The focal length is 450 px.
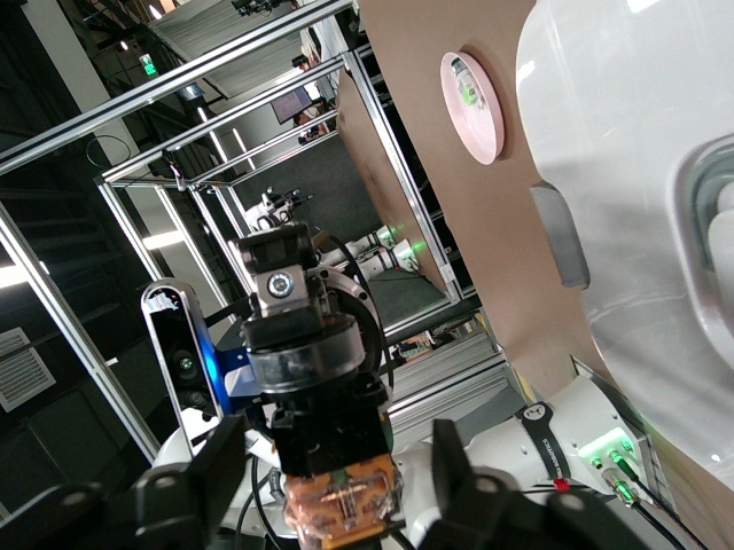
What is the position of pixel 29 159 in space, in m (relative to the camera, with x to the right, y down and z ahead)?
(-0.951, -0.327, 1.227)

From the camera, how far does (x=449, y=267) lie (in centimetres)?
211.3

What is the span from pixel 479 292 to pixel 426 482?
78.2cm

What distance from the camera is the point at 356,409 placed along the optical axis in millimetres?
162

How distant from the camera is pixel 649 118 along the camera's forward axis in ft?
0.487

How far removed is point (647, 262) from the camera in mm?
183

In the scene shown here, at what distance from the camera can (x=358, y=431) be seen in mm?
160

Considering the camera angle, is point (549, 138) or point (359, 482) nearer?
point (359, 482)

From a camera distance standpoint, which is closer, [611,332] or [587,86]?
[587,86]

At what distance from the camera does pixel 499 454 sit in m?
0.719

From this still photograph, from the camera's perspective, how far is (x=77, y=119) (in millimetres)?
1193

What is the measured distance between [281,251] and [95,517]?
0.101 meters

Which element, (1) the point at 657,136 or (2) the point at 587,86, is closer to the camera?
(1) the point at 657,136

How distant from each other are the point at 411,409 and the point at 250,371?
1.318 m

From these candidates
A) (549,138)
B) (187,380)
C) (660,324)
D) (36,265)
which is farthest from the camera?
(36,265)

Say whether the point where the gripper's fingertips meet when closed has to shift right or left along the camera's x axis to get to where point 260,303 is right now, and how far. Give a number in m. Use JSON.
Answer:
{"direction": "left", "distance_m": 0.031}

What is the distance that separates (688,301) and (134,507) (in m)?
0.196

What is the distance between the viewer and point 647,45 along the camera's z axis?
5.39 inches

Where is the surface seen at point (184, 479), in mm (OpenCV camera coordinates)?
(-48, 53, 115)

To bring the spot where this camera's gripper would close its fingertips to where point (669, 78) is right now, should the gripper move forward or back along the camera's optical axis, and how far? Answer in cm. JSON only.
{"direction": "back", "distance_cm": 2.9}

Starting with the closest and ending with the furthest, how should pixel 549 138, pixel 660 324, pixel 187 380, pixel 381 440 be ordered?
pixel 381 440 → pixel 660 324 → pixel 549 138 → pixel 187 380

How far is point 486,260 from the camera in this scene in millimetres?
1118

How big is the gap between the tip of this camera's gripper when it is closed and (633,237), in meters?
0.145

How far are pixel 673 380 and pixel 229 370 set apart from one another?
0.770 feet

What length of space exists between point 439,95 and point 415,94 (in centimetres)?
17.9

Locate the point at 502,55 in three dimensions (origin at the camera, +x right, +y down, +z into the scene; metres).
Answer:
(0.169, -0.281, 0.560)

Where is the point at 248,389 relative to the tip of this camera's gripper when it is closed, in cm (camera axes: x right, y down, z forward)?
(-6.2, 0.7, 10.1)
